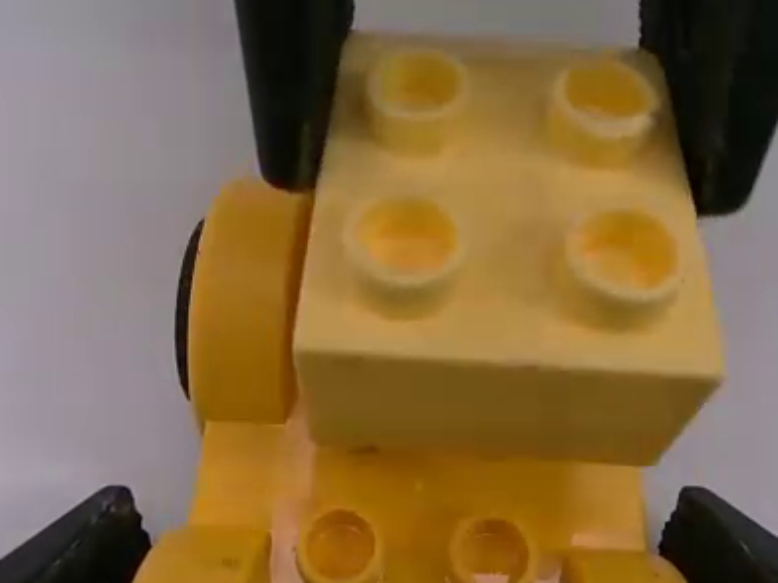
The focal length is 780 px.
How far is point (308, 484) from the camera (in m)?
0.09
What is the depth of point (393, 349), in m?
0.06
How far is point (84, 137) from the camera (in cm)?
14.2
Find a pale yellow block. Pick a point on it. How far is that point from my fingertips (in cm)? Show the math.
Where the fingertips would meet: pixel (399, 531), depth: about 9.5 cm
Pale yellow block: pixel (509, 363), depth: about 6.2 cm
Forward = object depth - fingertip depth = 6.2 - 9.5 = -3.3 cm
Right of the fingertips: about 0.9 cm
Down from the fingertips: about -2.5 cm
Straight-line distance = sqrt(forward^2 + right^2 + down^2) = sqrt((-3.3)^2 + 0.9^2 + (-2.5)^2) = 4.2 cm
